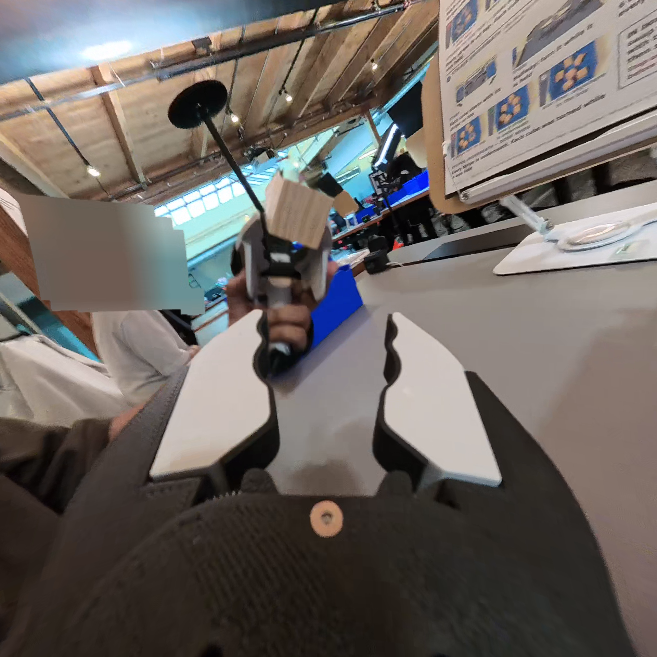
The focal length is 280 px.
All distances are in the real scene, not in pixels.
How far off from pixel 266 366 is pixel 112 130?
221.62 inches

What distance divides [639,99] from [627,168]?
340.2cm

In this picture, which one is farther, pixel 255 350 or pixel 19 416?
pixel 19 416

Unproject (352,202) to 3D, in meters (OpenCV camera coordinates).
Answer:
(0.245, -1.285, 2.801)

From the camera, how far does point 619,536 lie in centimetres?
14.2

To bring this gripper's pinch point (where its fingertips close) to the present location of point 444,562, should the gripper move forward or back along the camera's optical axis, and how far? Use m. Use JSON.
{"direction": "back", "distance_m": 0.100}

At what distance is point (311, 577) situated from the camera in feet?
0.143

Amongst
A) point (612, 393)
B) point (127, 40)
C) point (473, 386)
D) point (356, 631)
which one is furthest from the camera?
point (127, 40)

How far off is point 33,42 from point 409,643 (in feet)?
9.596

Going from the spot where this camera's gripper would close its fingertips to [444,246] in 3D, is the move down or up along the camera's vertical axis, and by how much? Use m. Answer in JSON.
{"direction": "up", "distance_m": 0.208}

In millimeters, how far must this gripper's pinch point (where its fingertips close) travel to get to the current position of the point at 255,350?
55

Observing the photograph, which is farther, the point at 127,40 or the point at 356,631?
the point at 127,40

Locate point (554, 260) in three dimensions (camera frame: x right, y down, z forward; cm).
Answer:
(32.2, -9.6, 39.2)

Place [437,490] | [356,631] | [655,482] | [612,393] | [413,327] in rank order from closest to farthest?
1. [356,631]
2. [437,490]
3. [413,327]
4. [655,482]
5. [612,393]

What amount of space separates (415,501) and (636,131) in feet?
1.251

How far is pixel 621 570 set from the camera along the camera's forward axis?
0.436 feet

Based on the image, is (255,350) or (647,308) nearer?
(255,350)

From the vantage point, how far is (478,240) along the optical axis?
2.091 ft

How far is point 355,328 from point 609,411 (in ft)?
1.319

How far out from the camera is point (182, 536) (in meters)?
0.048

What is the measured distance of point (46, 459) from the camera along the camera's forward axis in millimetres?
316

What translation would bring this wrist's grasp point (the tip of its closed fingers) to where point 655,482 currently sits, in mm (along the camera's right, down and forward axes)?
(181, 92, 7)

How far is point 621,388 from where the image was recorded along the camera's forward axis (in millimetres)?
204

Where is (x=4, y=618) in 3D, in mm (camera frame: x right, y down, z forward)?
(-230, 206, 196)

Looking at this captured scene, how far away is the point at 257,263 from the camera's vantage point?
249 millimetres

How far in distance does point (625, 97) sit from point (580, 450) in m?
0.321

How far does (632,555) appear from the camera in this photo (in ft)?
0.444
